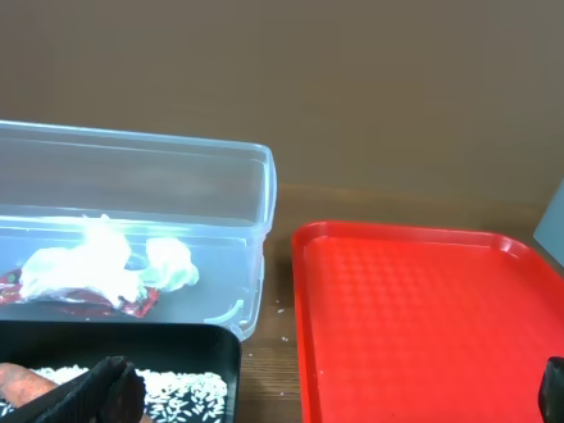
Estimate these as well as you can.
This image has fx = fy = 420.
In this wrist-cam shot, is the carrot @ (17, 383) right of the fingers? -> No
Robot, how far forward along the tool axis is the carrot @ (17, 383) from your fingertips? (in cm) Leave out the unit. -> 11.0
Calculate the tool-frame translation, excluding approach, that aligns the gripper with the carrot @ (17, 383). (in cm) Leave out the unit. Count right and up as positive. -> -19.4, -11.8
